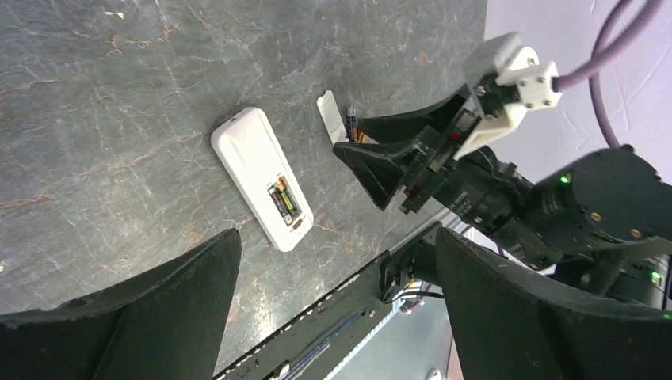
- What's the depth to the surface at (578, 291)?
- 7.8 cm
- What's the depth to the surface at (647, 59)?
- 55.1 cm
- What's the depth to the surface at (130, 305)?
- 7.0 cm
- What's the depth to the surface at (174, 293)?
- 8.8 cm
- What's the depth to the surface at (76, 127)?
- 18.9 cm
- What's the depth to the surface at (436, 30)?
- 49.6 cm
